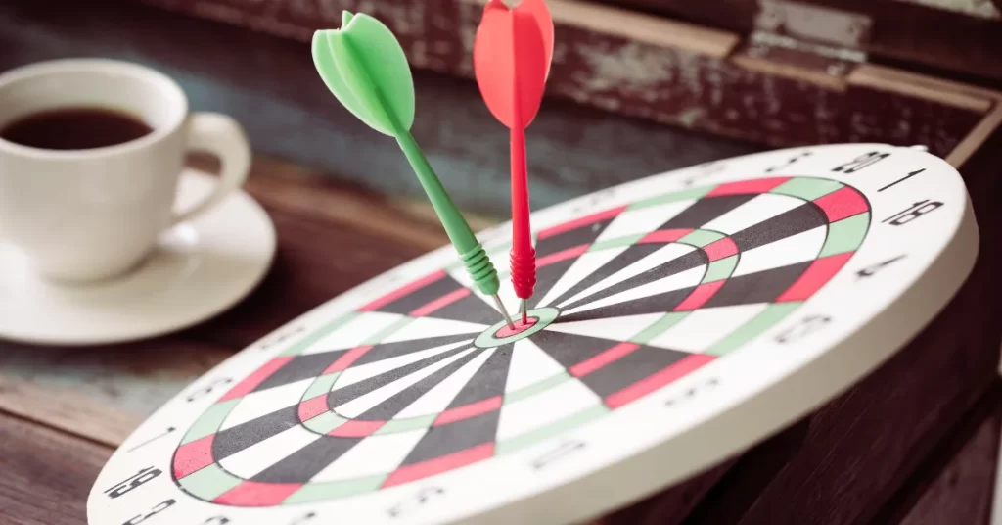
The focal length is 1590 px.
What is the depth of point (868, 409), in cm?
52.4
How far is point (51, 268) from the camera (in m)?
0.67
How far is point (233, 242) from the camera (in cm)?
72.1
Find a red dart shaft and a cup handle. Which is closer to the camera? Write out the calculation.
Red dart shaft: at (521, 219), depth ≈ 48.0 cm
Cup handle: at (222, 148), depth ≈ 70.4 cm
Compare the depths: 48.0 < 70.4
Closer: red dart shaft
